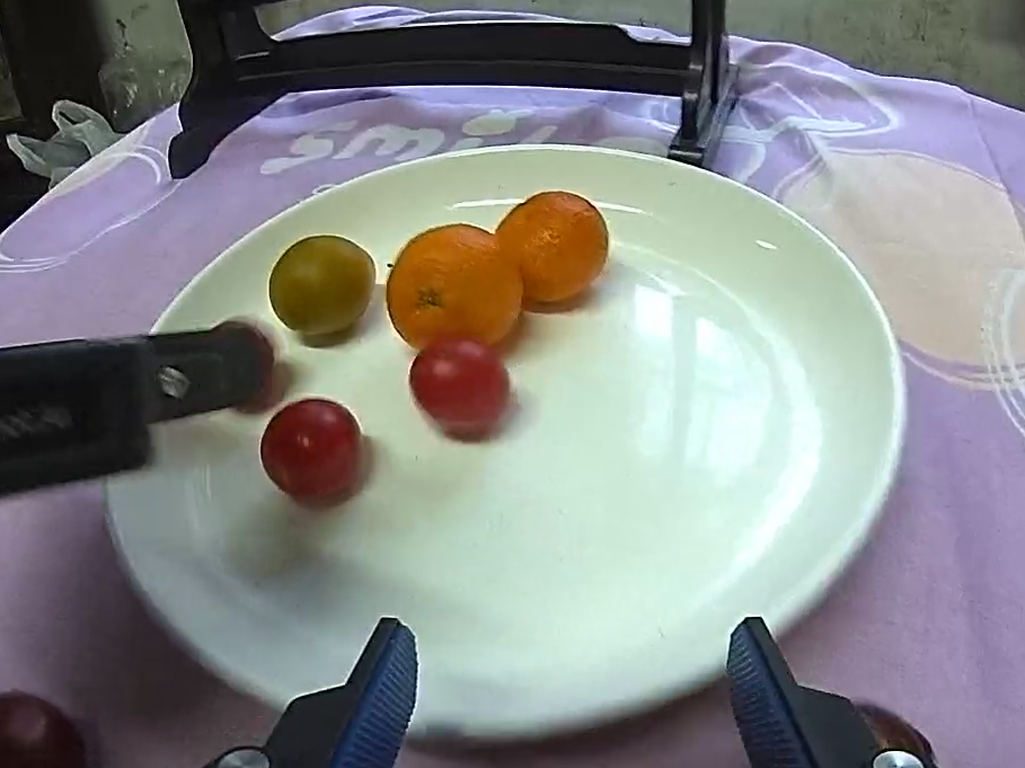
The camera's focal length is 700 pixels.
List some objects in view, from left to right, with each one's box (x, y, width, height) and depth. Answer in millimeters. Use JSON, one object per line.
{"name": "white oval plate", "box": [107, 147, 797, 592], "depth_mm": 211}
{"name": "red cherry tomato", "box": [260, 398, 102, 105], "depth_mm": 187}
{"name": "red cherry tomato", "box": [409, 338, 101, 101], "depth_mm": 205}

